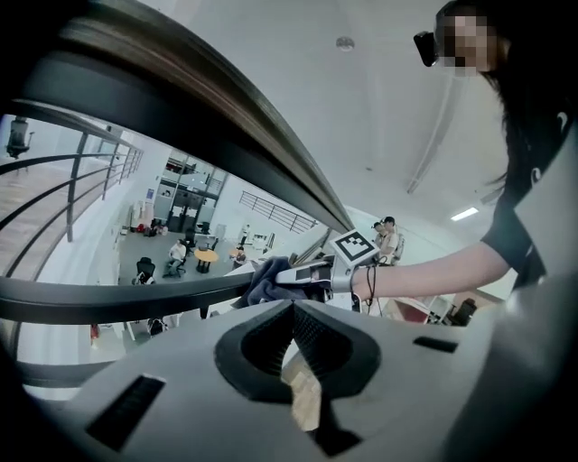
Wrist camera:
**How far is the cloth at (265, 281) from me, looking through this camera? Give it in feet. Tell me briefly.**
Looks like 0.8 feet.

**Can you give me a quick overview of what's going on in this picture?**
This is a wide-angle view from a gripper camera in a bright, white-walled indoor space, looking past dark railings to a lower floor. On the right, a person with long dark hair and a device on their head reaches an arm toward a dark bluish cloth and a piece of equipment with a black-and-white marker. Other people, chairs and a table can be seen in the background.

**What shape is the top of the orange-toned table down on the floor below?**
The tabletop is round.

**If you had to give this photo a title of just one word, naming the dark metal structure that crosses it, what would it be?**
Railing

